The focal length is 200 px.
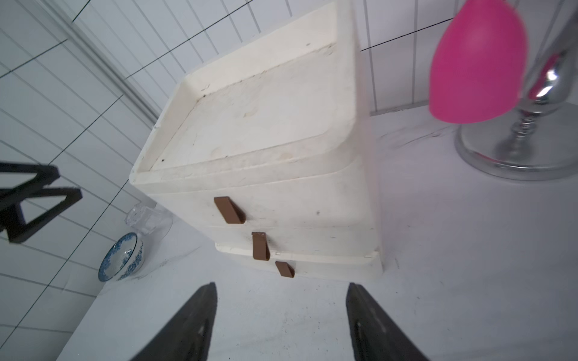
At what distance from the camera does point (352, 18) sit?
0.627ft

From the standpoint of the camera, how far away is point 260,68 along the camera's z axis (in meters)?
0.293

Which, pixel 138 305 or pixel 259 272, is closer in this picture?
pixel 259 272

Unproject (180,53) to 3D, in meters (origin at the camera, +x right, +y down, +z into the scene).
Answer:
(-0.268, -0.317, 0.537)

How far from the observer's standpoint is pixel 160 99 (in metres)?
0.683

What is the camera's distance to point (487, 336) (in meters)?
0.218

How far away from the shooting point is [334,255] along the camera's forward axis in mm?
257

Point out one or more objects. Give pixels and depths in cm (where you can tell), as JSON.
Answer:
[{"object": "handles", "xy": [261, 247], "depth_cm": 25.2}, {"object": "blue-and-white bowl", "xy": [122, 259]}]

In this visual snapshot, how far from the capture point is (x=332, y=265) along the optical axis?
0.276 m

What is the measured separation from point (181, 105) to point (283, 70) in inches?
6.65

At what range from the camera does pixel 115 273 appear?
478 millimetres

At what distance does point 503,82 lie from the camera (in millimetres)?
210

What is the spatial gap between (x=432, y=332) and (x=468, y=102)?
253 millimetres

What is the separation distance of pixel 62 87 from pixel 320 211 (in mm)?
776

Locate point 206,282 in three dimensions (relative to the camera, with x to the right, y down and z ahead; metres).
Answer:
(-0.156, 0.198, 0.419)

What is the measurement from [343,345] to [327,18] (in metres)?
0.381

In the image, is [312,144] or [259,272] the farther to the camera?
[259,272]

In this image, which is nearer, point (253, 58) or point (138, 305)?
point (253, 58)
